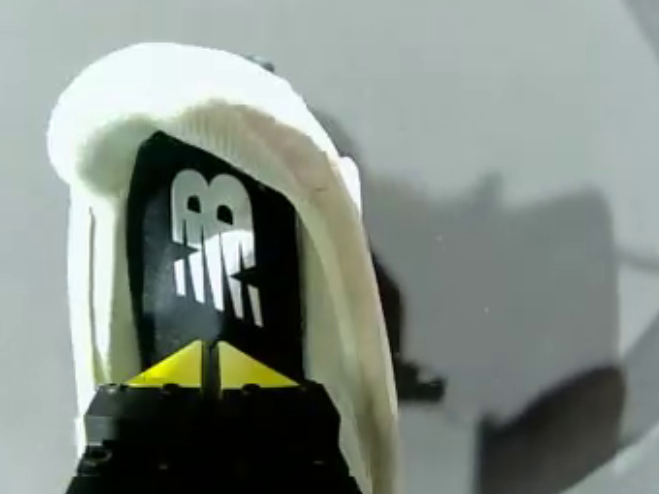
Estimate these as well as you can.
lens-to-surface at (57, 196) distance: 16.3 cm.
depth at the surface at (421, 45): 17.9 cm.
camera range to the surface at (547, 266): 18.8 cm.
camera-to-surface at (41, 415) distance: 16.5 cm.
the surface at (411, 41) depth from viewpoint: 17.8 cm.
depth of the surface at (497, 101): 18.3 cm.
